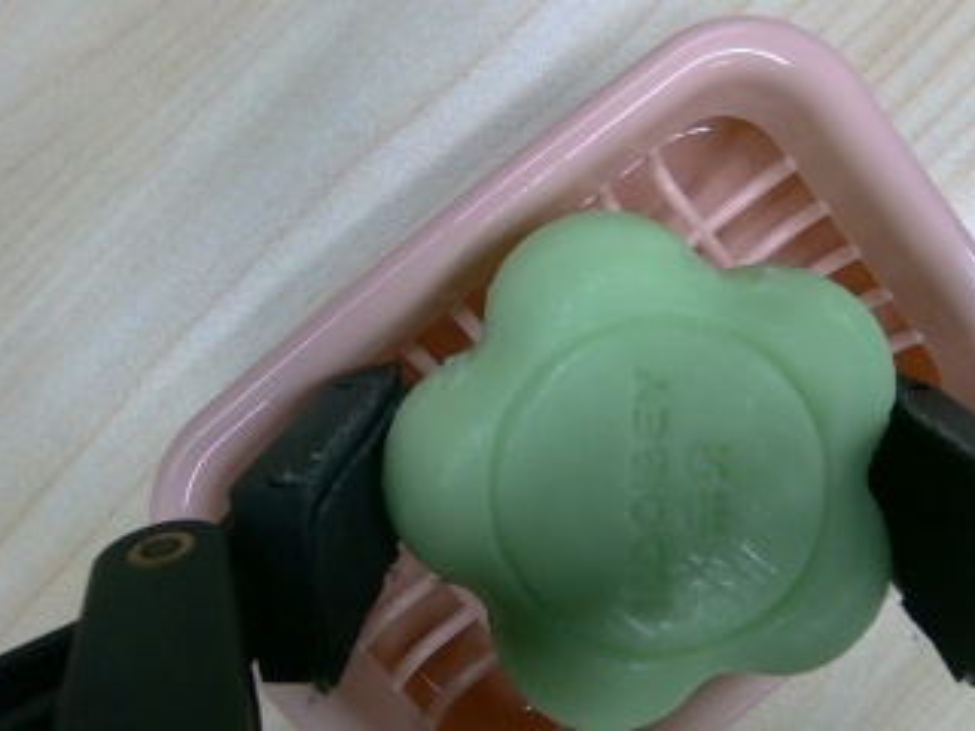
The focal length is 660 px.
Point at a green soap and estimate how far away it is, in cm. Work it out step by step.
Position in the image: (629, 455)
Endpoints: (385, 466), (863, 475)
Size in the image = √((863 − 385)² + (475 − 466)²) = 478 px
Physical size ≈ 5.2 cm
Depth = focal length × physical size / size in the image = 660 × 5.2 / 478 = 7.2 cm
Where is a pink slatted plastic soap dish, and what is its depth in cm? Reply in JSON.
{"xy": [735, 144], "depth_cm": 11.3}
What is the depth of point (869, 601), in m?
0.073
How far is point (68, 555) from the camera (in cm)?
12.4
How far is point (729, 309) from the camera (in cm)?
6.8
